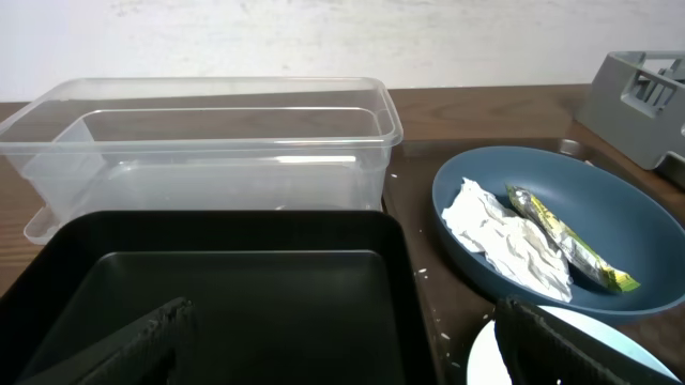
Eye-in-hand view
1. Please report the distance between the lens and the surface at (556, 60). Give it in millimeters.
Roughly 632 mm
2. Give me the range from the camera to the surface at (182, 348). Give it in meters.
Roughly 0.090 m
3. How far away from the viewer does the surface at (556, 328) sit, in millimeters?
Roughly 73 mm
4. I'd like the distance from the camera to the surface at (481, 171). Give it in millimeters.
Roughly 366 mm
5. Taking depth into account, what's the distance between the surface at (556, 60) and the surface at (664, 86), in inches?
Roughly 9.6 in
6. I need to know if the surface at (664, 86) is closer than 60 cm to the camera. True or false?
True
